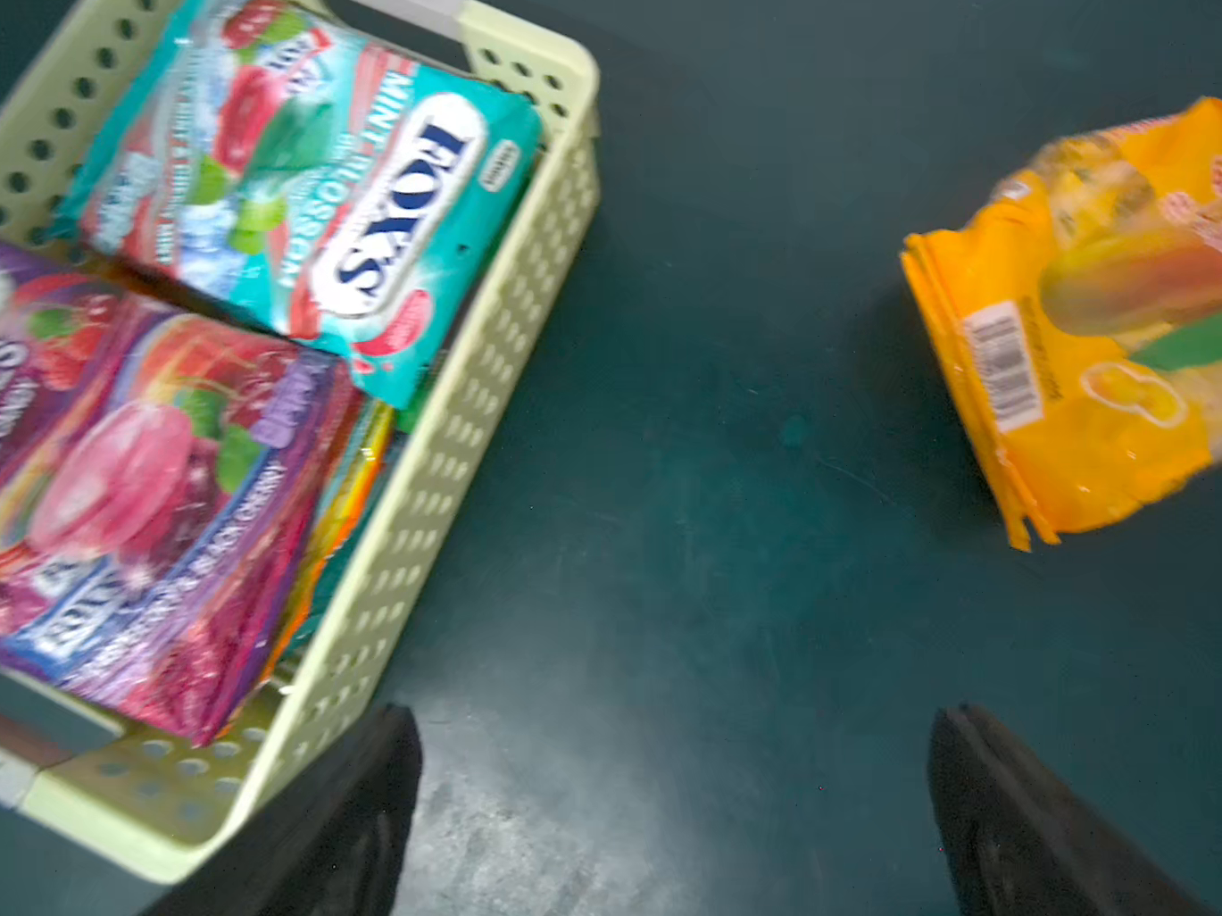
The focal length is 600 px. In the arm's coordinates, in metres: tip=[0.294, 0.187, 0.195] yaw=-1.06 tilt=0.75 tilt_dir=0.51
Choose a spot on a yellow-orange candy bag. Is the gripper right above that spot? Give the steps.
Yellow-orange candy bag: pixel (1131, 321)
Spot straight below the gripper: (664, 643)
Error right in the image ~ 0.200 m
Error up in the image ~ 0.126 m
Image right, in the arm's axes = (cos(yaw), sin(yaw)) = (cos(-1.06), sin(-1.06)) = (0.489, -0.872)
Image up, in the arm's axes = (-sin(yaw), cos(yaw)) = (0.872, 0.489)
Move = error right * image right + error up * image up = 0.200 * (0.489, -0.872) + 0.126 * (0.872, 0.489) = (0.208, -0.113) m
New position = tip + move = (0.294, 0.187) + (0.208, -0.113) = (0.502, 0.074) m
Distance to move = sqrt(0.208**2 + (-0.113)**2) = 0.237 m
Lined up (within 0.02 m)? 0.237 >= 0.02, so no
